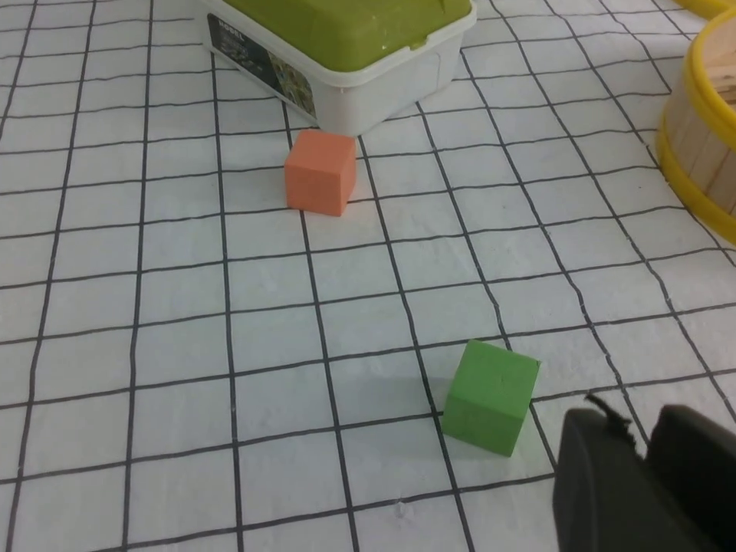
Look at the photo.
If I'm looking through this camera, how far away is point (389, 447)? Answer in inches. around 12.9 inches
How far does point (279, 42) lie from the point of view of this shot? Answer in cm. around 46.1 centimetres
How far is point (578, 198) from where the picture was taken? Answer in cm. around 45.3 centimetres
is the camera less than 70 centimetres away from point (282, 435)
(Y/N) Y
